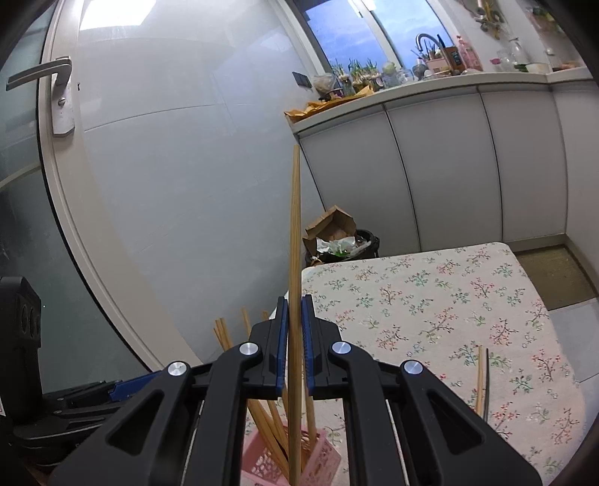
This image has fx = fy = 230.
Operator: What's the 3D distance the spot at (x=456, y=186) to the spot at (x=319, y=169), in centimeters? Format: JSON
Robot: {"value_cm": 58.6}
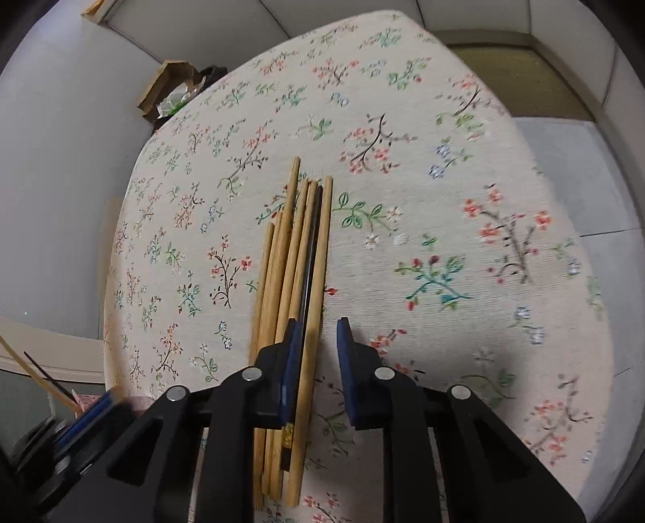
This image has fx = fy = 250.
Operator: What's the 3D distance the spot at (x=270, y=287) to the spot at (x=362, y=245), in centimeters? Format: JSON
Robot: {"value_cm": 6.7}
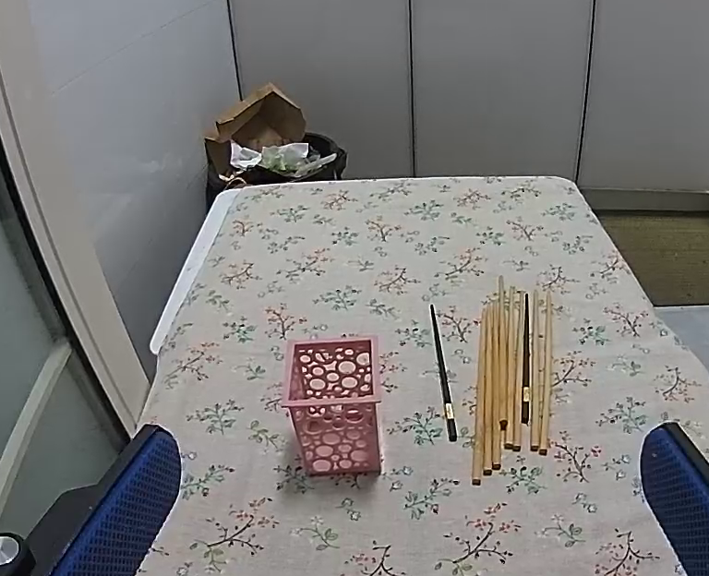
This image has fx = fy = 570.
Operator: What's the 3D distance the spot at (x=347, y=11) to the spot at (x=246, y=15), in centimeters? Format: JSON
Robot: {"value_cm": 22.8}
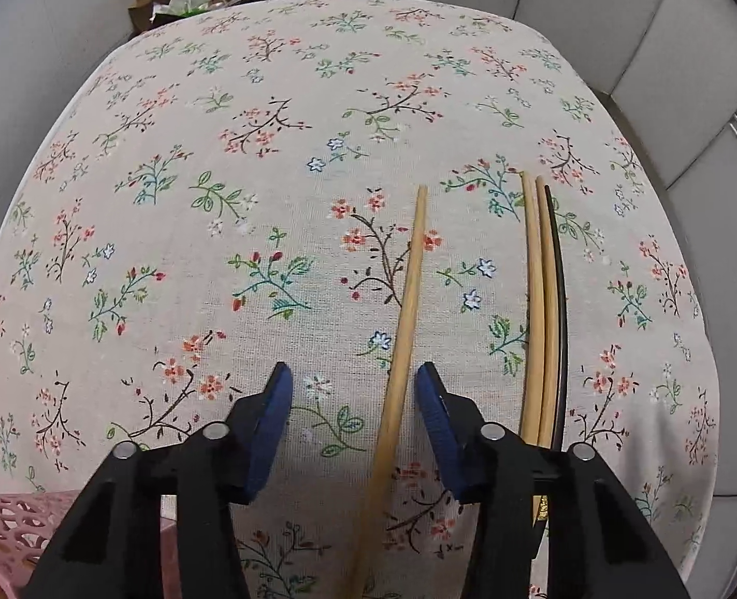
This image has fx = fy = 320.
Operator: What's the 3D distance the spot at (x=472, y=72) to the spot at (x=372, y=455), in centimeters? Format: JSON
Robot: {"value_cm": 26.4}
